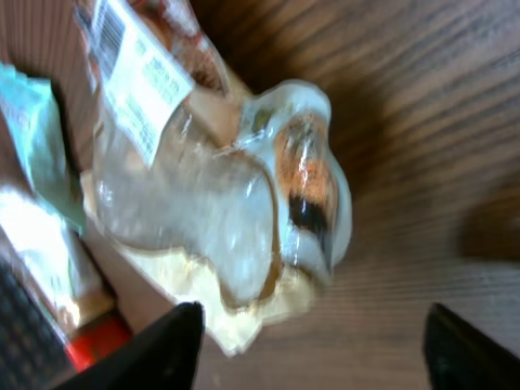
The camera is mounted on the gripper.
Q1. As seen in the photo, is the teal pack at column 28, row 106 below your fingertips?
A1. No.

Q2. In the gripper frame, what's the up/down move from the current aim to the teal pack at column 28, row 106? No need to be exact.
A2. Target offset 3 cm up.

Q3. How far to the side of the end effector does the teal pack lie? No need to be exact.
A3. Close to 19 cm to the left.

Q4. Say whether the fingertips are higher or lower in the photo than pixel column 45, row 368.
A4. In the photo, the fingertips appear higher than pixel column 45, row 368.

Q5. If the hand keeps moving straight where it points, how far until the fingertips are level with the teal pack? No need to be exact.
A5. Around 17 cm to go.

